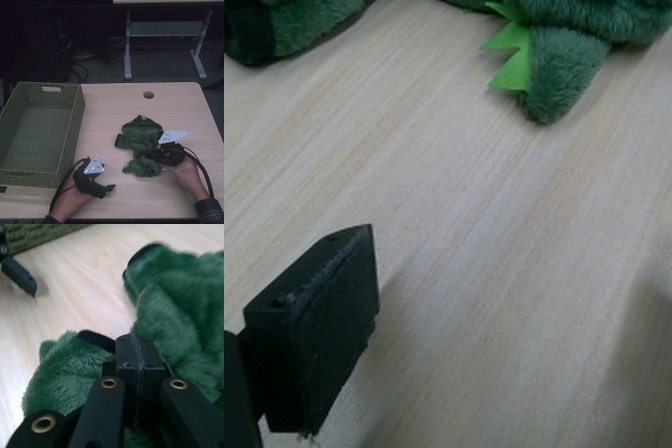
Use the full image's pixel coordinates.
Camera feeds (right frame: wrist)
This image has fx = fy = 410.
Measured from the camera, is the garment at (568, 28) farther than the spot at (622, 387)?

yes

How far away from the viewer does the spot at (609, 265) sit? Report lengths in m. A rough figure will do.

0.10 m

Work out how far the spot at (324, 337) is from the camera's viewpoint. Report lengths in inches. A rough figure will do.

3 in

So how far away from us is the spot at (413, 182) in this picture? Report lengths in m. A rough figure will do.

0.12 m

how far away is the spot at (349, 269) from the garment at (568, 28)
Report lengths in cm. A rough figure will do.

10 cm

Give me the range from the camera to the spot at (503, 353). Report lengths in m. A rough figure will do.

0.10 m

